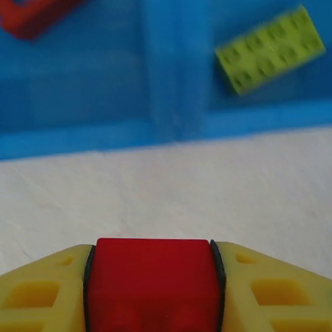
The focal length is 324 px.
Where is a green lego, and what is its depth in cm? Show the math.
Location: (270, 49)
Edges: (226, 73), (314, 28)
Apparent size = √((314 − 226)² + (73 − 28)²) = 99 px
True size ≈ 6.2 cm
Distance from the camera = focal length × true size ÷ apparent size = 324 × 6.2 ÷ 99 = 20.3 cm
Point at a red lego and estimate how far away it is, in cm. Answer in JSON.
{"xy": [154, 288], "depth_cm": 6.7}
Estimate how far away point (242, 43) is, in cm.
20.3
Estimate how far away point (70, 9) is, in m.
0.22
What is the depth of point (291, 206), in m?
0.23
